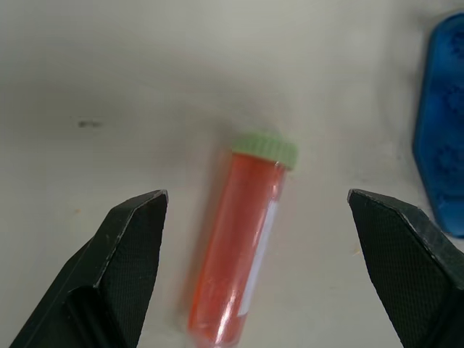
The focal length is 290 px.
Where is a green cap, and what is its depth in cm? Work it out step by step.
Location: (271, 148)
Edge pixels: (238, 138), (297, 156)
Size in the image = sqrt((297 - 238)**2 + (156 - 138)**2) = 62 px
Actual size ~ 3.3 cm
Depth = focal length * actual size / size in the image = 290 * 3.3 / 62 = 15.4 cm
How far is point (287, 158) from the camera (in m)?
0.15
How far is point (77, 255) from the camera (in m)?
0.06
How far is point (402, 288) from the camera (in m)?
0.07
